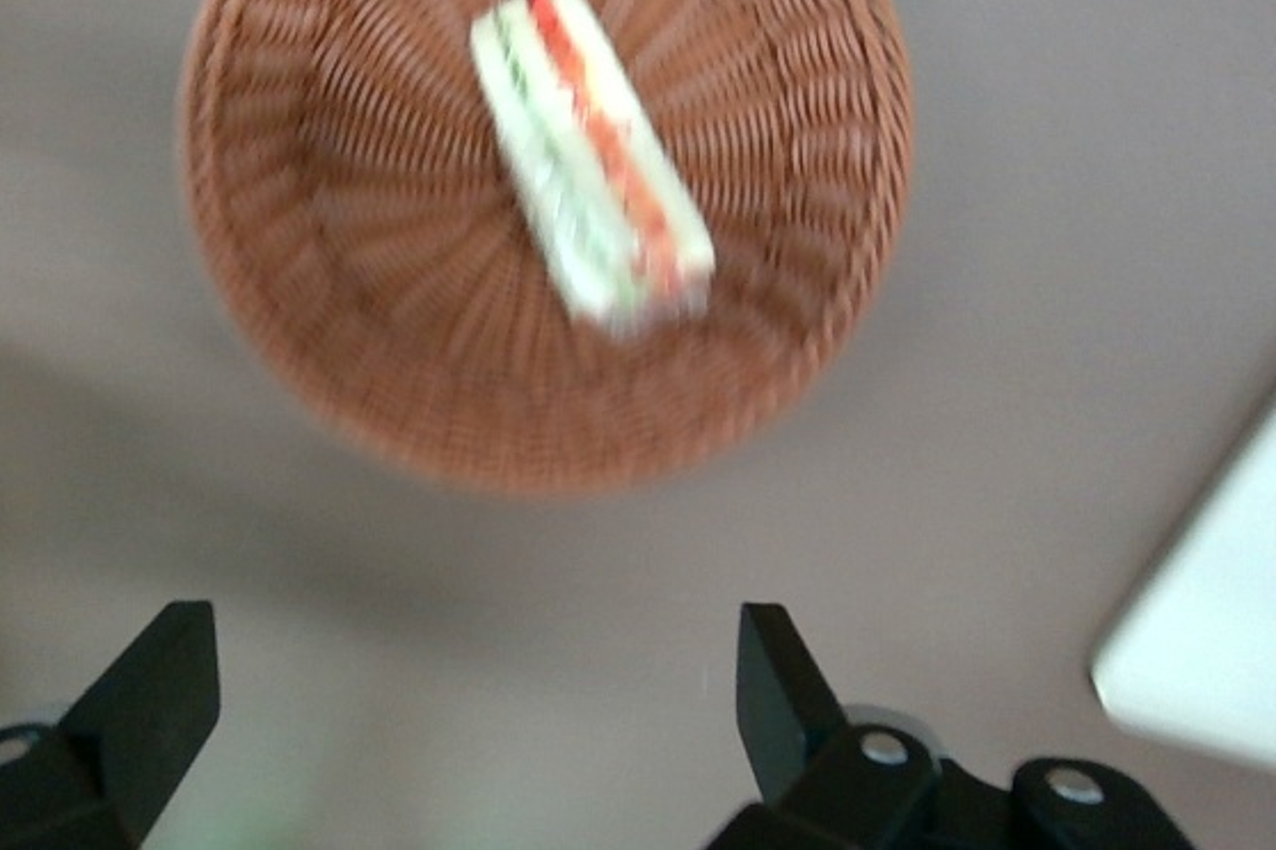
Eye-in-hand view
Input: If a grasp were aimed at the exact centre of this view, on which side of the gripper would the cream tray at (1208, 640) be, left or right?
Output: right
Input: If the shallow reddish-brown wicker basket at (339, 229) were pushed a little toward the left edge of the frame, would it get farther from the centre?
Output: yes
Input: If the left half of the photo were blacked out, could you still see the part of the shallow reddish-brown wicker basket at (339, 229)?
Output: no
